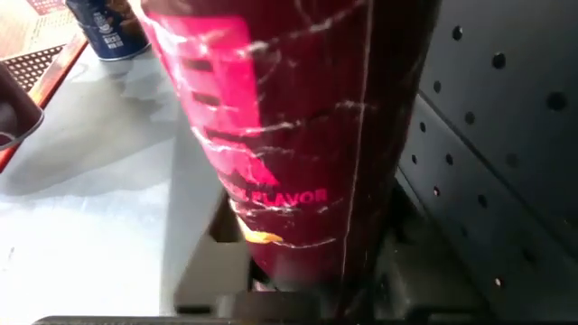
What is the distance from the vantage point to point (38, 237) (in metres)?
0.186

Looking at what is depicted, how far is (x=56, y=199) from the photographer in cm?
20.7

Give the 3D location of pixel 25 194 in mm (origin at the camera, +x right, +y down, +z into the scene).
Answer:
(-188, 24, 212)

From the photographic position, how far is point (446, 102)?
143 millimetres

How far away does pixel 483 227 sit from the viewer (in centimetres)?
13.1

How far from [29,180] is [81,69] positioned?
0.565 ft

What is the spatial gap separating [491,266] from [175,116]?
249mm

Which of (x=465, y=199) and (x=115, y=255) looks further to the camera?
(x=115, y=255)

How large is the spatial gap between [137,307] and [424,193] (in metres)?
0.172

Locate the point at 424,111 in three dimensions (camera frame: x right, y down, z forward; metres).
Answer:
(0.076, -0.028, 0.163)

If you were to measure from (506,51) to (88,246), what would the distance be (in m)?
0.232

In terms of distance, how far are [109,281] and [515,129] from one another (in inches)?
8.09

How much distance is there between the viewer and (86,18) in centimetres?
30.6

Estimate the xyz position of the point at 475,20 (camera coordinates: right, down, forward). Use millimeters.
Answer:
(75, -56, 116)

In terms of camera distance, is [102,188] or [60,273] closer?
[60,273]

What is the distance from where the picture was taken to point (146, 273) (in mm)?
166

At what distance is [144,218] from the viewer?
0.630ft

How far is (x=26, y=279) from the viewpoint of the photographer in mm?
167

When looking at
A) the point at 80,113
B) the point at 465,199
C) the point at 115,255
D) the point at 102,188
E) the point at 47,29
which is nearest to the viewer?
the point at 465,199

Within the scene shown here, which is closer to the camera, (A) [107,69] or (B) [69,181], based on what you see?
(B) [69,181]

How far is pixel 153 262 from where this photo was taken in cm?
17.0

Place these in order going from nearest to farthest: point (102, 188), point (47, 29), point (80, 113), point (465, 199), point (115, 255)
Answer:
point (465, 199) < point (115, 255) < point (102, 188) < point (80, 113) < point (47, 29)

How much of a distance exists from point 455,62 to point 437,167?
55mm
